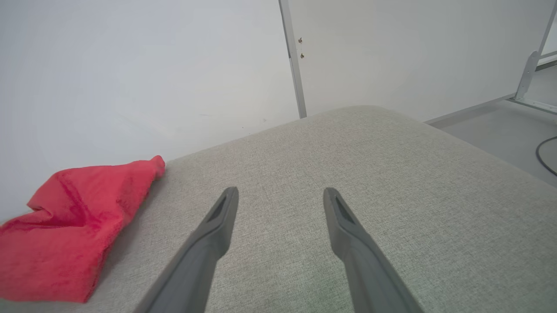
For pixel <503, 14> and pixel <330, 139>, whose distance to the camera is larger? Return JSON.
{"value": "pixel <503, 14>"}
For pixel <146, 155> and pixel <136, 15>, whose distance to the camera is larger? Return JSON.
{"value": "pixel <146, 155>"}
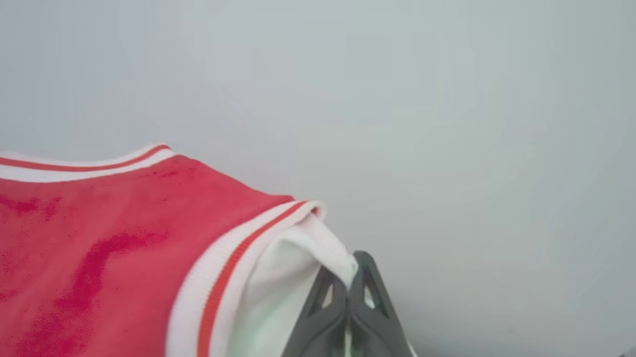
For pixel <339, 28> and pixel <447, 244>, whose distance to the camera is larger? Return JSON.
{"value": "pixel <447, 244>"}
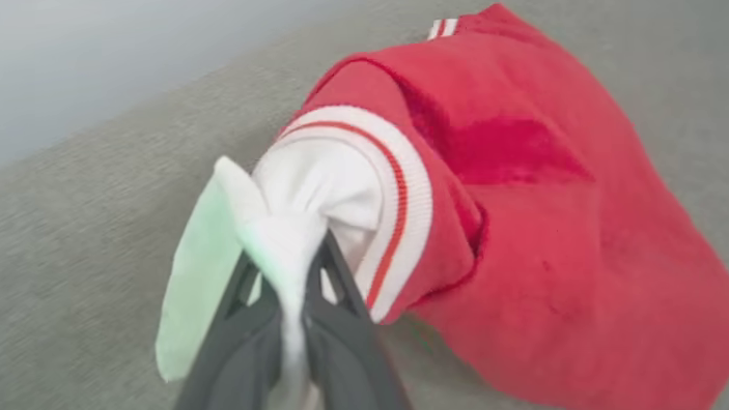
For pixel <167, 198> and pixel <702, 197>, whose distance to the camera is larger? Return JSON.
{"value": "pixel <702, 197>"}
